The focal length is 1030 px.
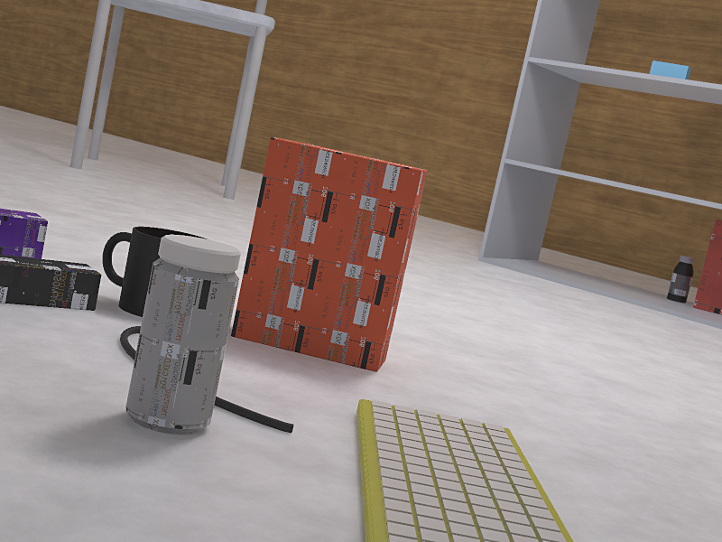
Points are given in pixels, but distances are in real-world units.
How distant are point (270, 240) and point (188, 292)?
1.136 feet

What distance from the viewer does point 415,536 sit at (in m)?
0.573

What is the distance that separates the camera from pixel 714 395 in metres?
1.304

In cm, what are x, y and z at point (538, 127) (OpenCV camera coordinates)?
(41.9, -33.8, 242.9)

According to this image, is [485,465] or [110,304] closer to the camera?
[485,465]

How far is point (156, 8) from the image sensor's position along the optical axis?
2.647 meters

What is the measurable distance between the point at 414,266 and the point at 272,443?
128.6cm

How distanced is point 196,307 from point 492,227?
1.733 metres

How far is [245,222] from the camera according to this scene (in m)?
2.126

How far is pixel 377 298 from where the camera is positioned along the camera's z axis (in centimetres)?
102.0

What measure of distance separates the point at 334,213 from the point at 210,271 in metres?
0.338

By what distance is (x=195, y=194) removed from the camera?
2.503 m

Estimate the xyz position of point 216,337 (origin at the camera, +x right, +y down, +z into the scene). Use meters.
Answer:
(-0.099, 0.046, 0.705)

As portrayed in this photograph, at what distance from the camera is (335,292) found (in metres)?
1.026

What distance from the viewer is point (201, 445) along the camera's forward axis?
698 millimetres

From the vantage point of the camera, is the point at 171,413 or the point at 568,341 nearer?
the point at 171,413

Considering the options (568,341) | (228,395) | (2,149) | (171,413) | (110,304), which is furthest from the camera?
(2,149)
